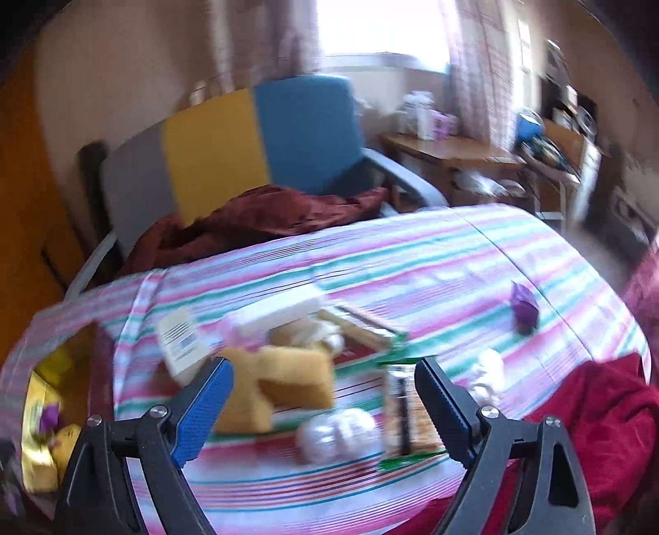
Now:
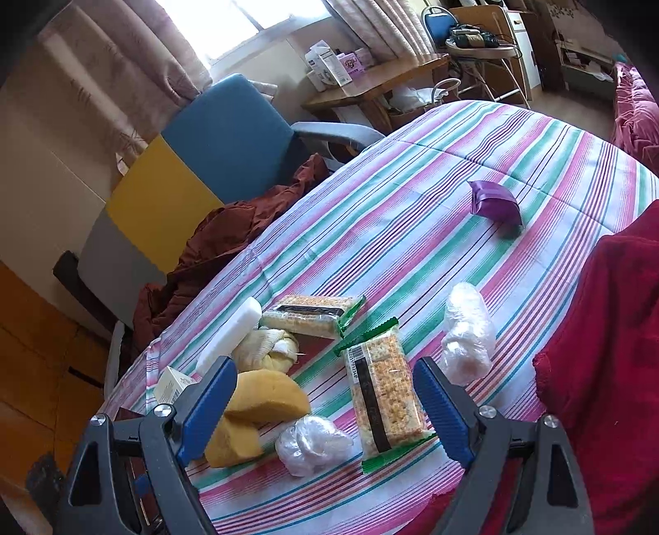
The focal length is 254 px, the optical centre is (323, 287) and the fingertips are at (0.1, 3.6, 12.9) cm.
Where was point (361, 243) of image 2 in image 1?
[414, 286]
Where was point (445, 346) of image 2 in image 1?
[473, 388]
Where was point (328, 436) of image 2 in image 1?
[362, 430]
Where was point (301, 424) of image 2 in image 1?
[340, 413]
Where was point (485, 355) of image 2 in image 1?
[498, 402]
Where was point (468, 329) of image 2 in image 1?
[490, 381]
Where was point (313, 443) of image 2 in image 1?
[349, 433]
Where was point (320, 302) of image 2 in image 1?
[371, 318]
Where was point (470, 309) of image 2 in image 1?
[495, 368]
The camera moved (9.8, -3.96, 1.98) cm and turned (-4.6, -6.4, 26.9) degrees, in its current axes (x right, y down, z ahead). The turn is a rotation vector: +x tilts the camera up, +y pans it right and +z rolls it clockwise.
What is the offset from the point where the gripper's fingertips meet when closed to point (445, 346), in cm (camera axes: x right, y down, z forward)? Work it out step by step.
In image 1: (473, 388)
Lens distortion: too large to triangulate
Depth ≈ 16.0 cm
Right of the camera ≈ 8.6 cm
Down from the camera ≈ 4.2 cm
From the fingertips = (right, down, depth) − fingertips = (8.6, 4.2, 16.0) − (0.1, 3.6, 12.9) = (8.5, 0.6, 3.1) cm
Between the fingers? no
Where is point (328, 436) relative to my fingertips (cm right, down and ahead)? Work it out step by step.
In image 1: (362, 430)
Lens distortion: too large to triangulate
Depth ≈ 16.2 cm
Right of the camera ≈ 0.4 cm
Down from the camera ≈ 10.8 cm
From the fingertips = (right, down, depth) − fingertips = (0.4, 10.8, 16.2) − (0.1, 3.6, 12.9) = (0.3, 7.2, 3.3) cm
Between the fingers? no
